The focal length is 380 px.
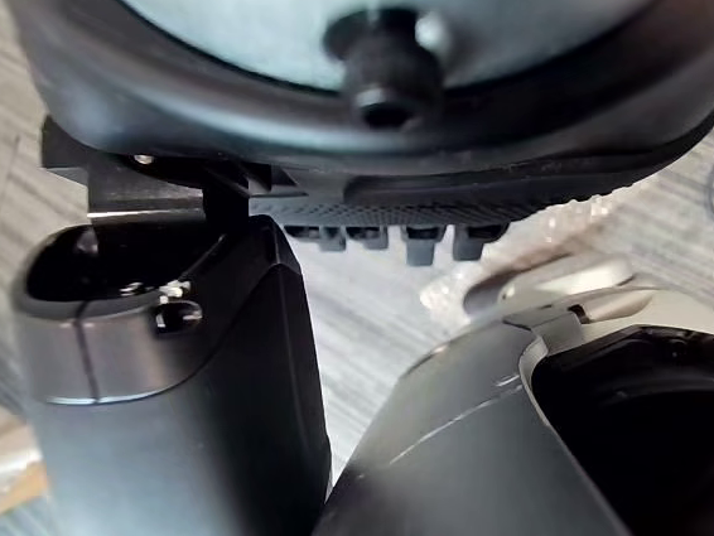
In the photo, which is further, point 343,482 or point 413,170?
point 343,482

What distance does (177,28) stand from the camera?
4.1 centimetres

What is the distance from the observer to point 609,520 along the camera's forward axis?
68mm

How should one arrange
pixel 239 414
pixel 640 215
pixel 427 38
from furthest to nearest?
pixel 640 215 → pixel 239 414 → pixel 427 38

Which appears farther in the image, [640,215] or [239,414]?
[640,215]

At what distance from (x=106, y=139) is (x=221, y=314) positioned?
2.8cm

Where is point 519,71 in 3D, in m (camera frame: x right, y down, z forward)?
(0.019, -0.023, 0.044)

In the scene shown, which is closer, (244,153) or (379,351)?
(244,153)

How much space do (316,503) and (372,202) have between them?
0.064m

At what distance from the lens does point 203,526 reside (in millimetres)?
59

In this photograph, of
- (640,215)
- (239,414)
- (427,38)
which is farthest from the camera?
(640,215)

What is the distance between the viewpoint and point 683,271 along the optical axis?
1.613ft

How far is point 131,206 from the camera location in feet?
0.188

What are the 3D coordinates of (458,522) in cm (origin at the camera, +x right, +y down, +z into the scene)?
(1.7, 4.4, 6.4)

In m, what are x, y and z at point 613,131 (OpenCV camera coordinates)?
(0.034, -0.018, 0.051)

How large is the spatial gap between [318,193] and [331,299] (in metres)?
0.573

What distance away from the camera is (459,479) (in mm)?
70

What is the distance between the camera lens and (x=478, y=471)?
7.1 cm

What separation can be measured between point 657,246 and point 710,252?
0.060 metres

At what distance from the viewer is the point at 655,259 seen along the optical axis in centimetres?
49.8

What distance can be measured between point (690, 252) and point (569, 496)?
57.3 cm

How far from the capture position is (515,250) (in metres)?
0.537

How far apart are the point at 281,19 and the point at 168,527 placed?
0.233 feet
